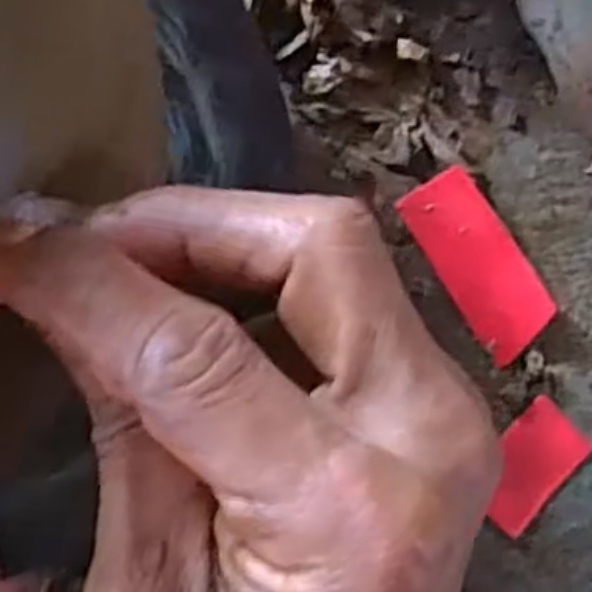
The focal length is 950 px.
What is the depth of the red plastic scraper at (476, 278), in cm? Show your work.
Opposite edges: (425, 181), (529, 346)
True size: about 11.2 cm
Size in the image = sqrt((529 - 425)^2 + (346 - 181)^2) = 195 px
Depth = focal length * true size / size in the image = 950 * 11.2 / 195 = 54.6 cm
